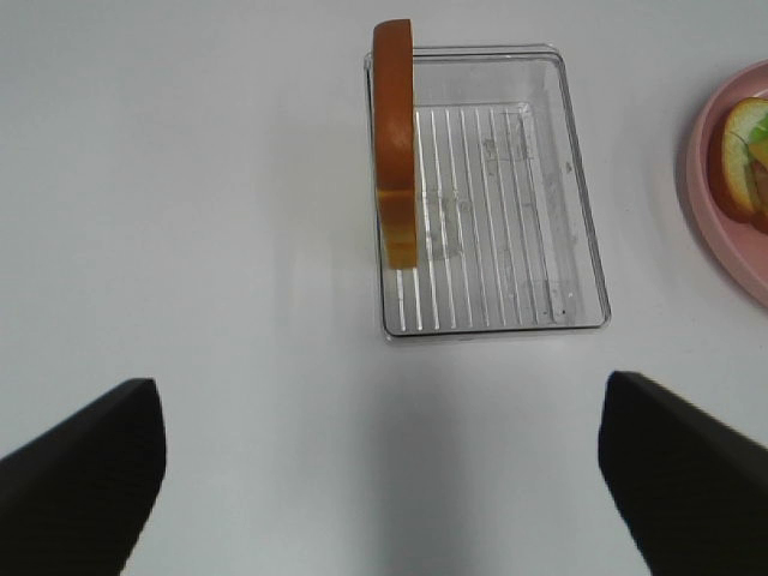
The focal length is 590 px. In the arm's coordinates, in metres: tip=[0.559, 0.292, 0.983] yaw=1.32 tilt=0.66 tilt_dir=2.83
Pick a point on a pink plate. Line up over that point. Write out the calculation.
Pink plate: pixel (739, 246)
Going straight down, the gripper lands at: (351, 432)
Offset right in the picture ≈ 0.262 m
Offset up in the picture ≈ 0.126 m
Picture right, in the arm's axes = (cos(yaw), sin(yaw)) = (cos(1.32), sin(1.32)) = (0.248, 0.969)
Picture up, in the arm's axes = (-sin(yaw), cos(yaw)) = (-0.969, 0.248)
Move = offset right · picture right + offset up · picture up = 0.262 · (0.248, 0.969) + 0.126 · (-0.969, 0.248) = (-0.057, 0.285) m
New position = tip + move = (0.559, 0.292) + (-0.057, 0.285) = (0.502, 0.577) m
Length of the move = √((-0.057)² + 0.285²) = 0.291 m
Lined up before moving (within 0.02 m)? 0.291 ≥ 0.02, so no
